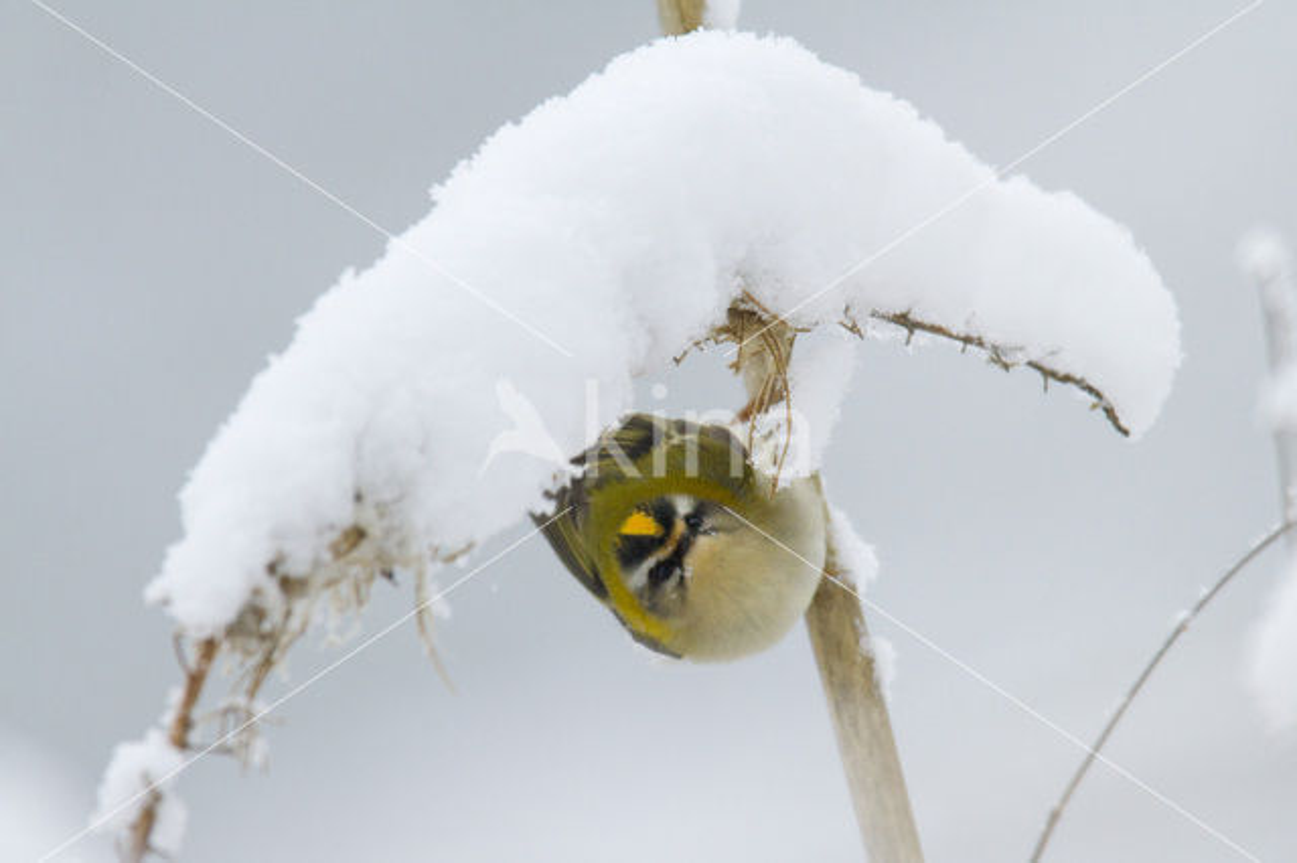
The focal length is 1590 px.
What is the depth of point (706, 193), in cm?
25.2
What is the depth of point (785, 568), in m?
0.345
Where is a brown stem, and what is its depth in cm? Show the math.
Pixel: (1004, 359)
Endpoints: (872, 312), (1129, 430)
Size in pixels = √((1129 - 872)² + (430 - 312)²) = 283 px
Actual size ≈ 5.0 cm
Distance from the camera = focal length · actual size / size in pixels = 1590 · 5.0 / 283 = 28.1 cm
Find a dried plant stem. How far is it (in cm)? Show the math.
Pixel: (835, 633)
Endpoints: (742, 300), (900, 859)
Size in pixels = √((900 - 742)² + (859 - 300)²) = 581 px
Actual size ≈ 11.6 cm
Distance from the camera = focal length · actual size / size in pixels = 1590 · 11.6 / 581 = 31.7 cm
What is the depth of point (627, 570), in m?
0.375
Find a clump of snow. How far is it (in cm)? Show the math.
Pixel: (635, 296)
Endpoints: (181, 499), (1073, 199)
Size in pixels = √((1073 - 181)² + (499 - 199)²) = 941 px
Actual size ≈ 14.5 cm
Distance from the camera = focal length · actual size / size in pixels = 1590 · 14.5 / 941 = 24.5 cm
